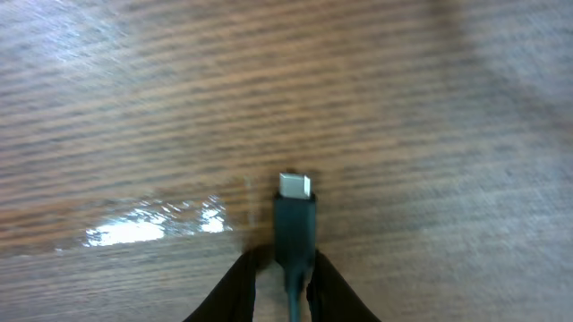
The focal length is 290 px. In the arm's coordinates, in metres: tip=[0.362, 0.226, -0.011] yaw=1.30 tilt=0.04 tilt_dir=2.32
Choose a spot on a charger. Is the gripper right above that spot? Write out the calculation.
Charger: at (294, 224)
Where the gripper would land: (282, 266)
Offset right in the image ≈ 0.003 m
Offset up in the image ≈ 0.019 m
Image right, in the arm's axes = (cos(yaw), sin(yaw)) = (cos(1.30), sin(1.30)) = (0.267, 0.964)
Image up, in the arm's axes = (-sin(yaw), cos(yaw)) = (-0.964, 0.267)
Move = offset right * image right + offset up * image up = 0.003 * (0.267, 0.964) + 0.019 * (-0.964, 0.267) = (-0.018, 0.008) m
Target = tip + move = (0.362, 0.226) + (-0.018, 0.008) = (0.344, 0.234) m
Length of the move = sqrt((-0.018)^2 + 0.008^2) = 0.01970 m
Lined up (within 0.02 m)? 0.01970 < 0.02, so yes
